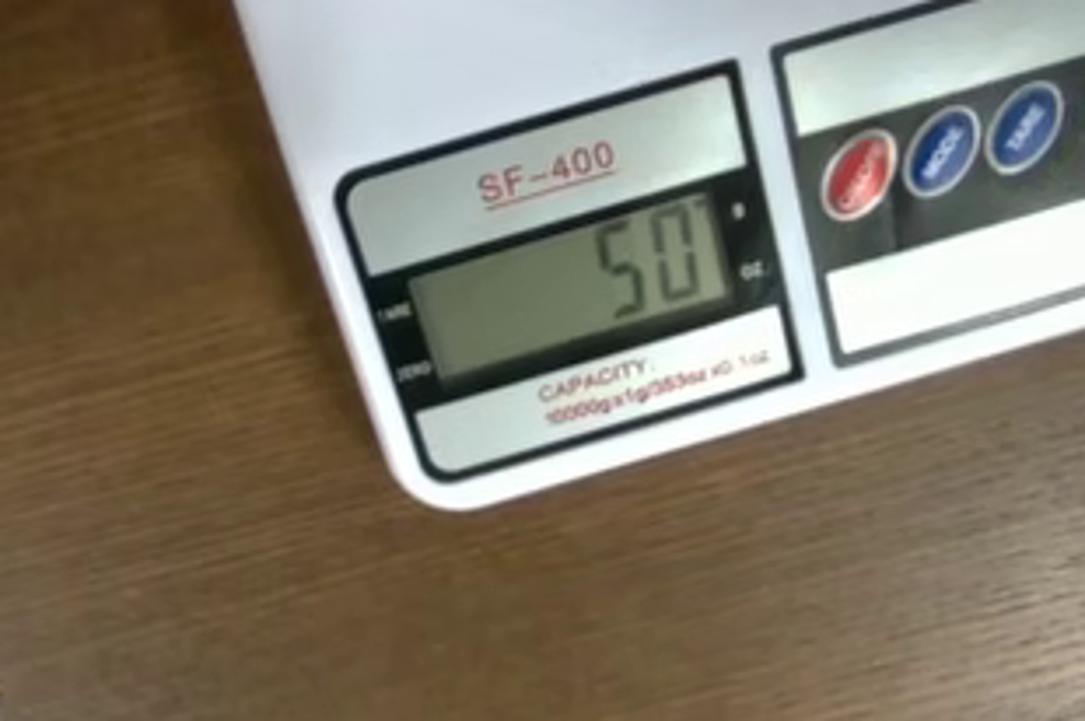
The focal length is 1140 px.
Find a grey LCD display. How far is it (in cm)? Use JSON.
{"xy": [624, 271], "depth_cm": 19.1}
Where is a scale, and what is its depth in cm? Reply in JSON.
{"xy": [726, 22], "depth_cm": 18.1}
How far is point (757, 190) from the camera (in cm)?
18.9
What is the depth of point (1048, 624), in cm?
22.6
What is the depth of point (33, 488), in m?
0.211
